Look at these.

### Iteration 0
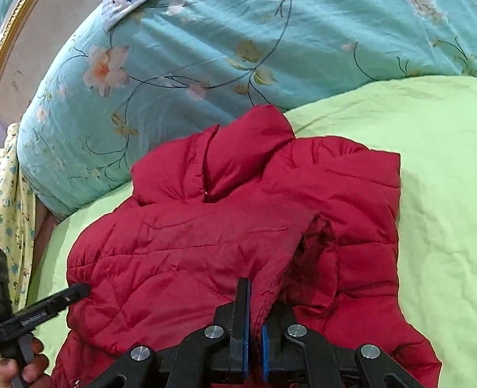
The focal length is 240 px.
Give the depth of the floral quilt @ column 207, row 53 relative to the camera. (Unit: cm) 30.8
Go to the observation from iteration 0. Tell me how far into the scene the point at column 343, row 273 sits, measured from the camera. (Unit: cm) 14.0
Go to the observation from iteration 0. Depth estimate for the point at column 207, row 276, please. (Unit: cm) 15.1

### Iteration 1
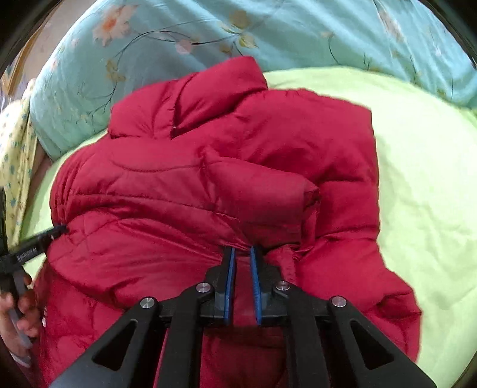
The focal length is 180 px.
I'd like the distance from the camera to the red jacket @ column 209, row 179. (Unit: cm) 12.1
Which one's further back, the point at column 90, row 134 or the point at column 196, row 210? point at column 90, row 134
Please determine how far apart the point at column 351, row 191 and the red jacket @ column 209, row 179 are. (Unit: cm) 9.3

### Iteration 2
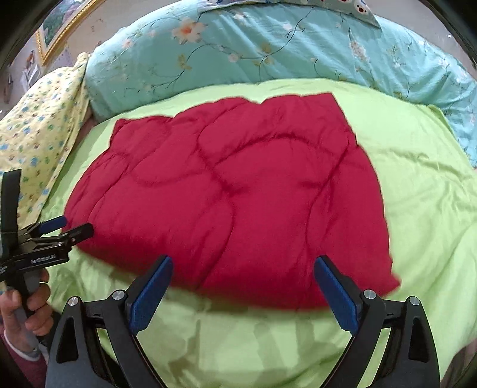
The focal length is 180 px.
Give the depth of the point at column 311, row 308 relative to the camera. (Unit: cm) 12.1
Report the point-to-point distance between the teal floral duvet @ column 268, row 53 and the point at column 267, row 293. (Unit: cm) 58.0
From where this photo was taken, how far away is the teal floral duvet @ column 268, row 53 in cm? 40.2
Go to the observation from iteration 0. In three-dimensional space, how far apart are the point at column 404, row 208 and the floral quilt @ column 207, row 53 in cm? 32.1
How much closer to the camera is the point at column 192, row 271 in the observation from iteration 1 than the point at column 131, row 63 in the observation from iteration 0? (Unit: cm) 21.7
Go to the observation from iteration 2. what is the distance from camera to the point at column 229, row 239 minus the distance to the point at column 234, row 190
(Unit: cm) -2.5
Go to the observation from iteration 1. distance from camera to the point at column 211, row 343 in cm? 8.1
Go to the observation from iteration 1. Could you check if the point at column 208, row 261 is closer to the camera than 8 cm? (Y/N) N
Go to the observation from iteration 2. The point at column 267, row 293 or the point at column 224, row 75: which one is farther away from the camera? point at column 224, row 75
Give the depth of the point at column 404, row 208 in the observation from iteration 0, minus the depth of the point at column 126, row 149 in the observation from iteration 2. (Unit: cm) -6.9
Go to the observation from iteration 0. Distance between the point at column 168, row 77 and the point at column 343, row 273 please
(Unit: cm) 35.8
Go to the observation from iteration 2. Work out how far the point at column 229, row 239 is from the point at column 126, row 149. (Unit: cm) 23.9
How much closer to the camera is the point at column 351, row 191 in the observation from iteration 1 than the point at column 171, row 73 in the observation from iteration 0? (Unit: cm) 23.0
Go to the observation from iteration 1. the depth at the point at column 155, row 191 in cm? 12.3
